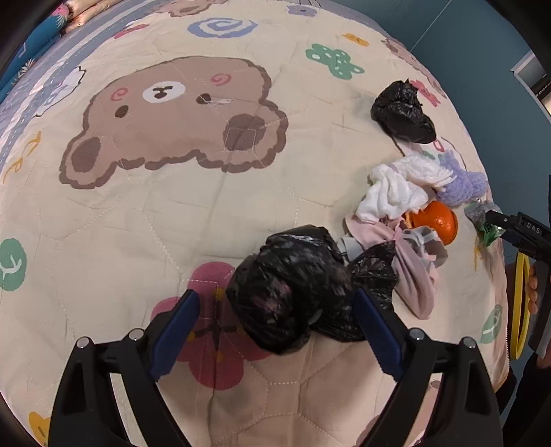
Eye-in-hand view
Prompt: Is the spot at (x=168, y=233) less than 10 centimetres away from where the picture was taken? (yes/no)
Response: no

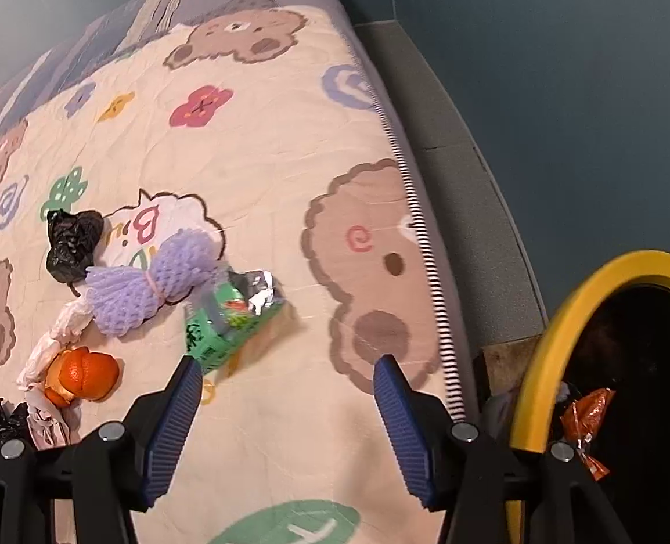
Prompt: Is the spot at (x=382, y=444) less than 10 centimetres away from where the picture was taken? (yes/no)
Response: no

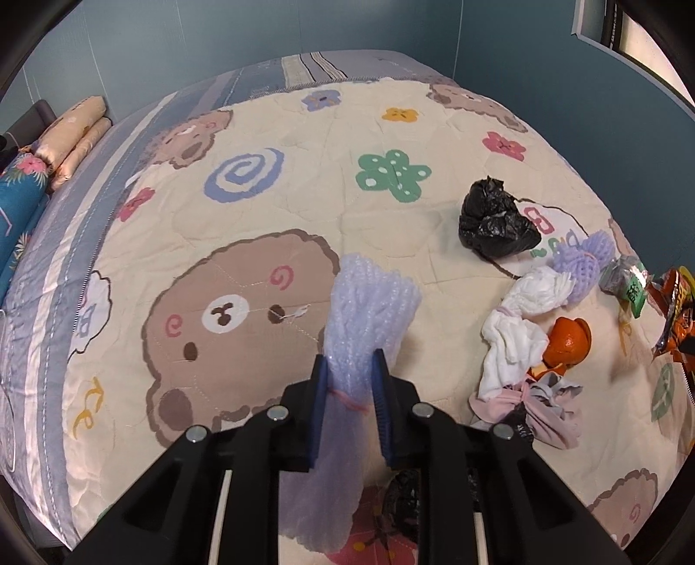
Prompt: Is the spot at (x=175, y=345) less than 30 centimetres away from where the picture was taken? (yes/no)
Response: yes

